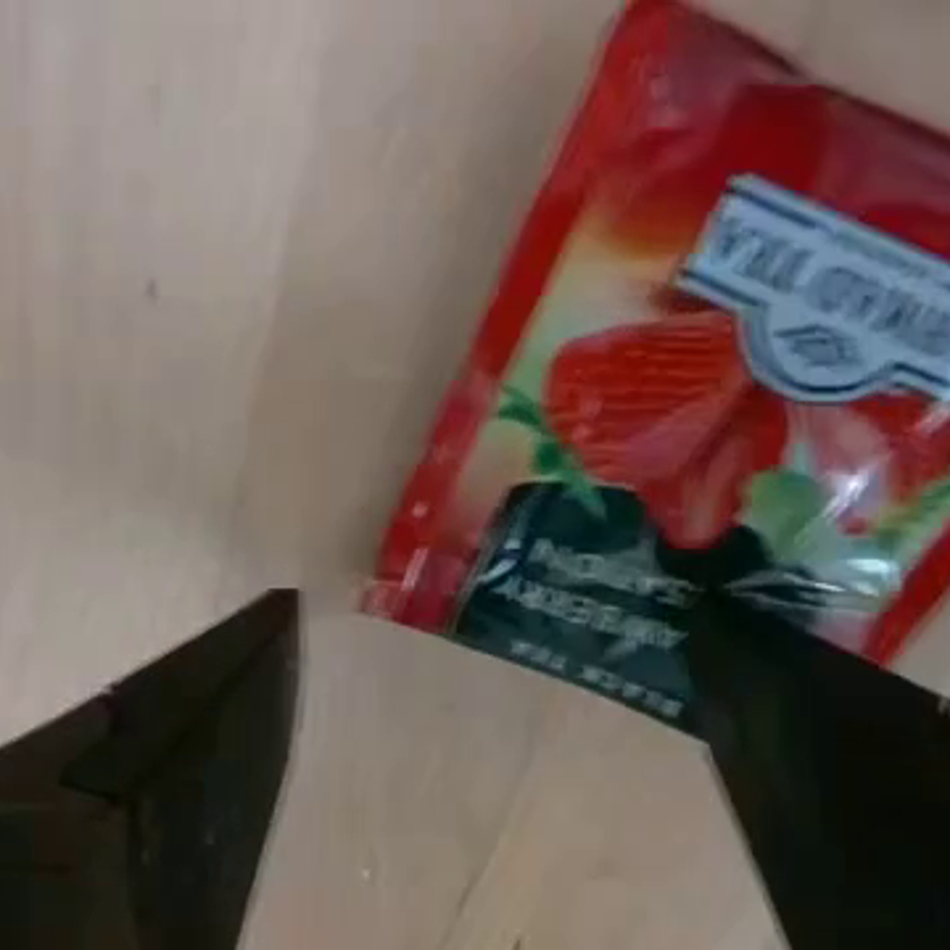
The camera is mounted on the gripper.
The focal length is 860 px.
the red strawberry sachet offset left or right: Right 3.0 centimeters
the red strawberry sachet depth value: 8.6 centimeters
